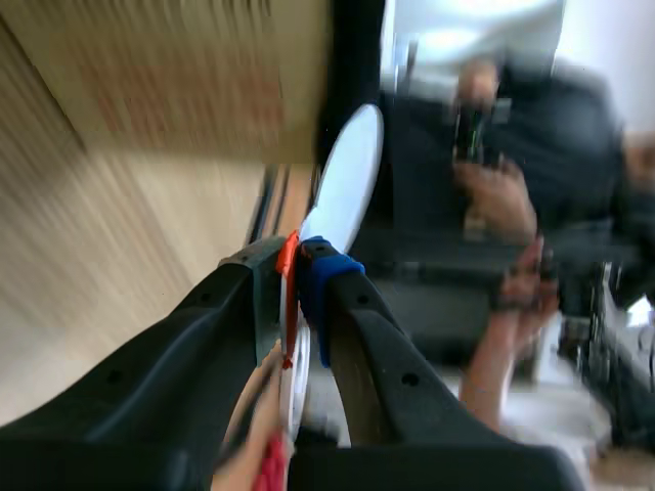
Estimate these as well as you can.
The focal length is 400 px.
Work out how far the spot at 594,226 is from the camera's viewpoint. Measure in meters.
approximately 0.840m
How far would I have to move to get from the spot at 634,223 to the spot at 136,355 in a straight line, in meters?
approximately 0.927m
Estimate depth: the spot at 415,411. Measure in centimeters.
approximately 5.5cm
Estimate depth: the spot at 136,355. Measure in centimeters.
approximately 6.3cm
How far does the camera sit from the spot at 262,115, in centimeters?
approximately 13.2cm
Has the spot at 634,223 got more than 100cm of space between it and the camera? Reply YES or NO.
NO
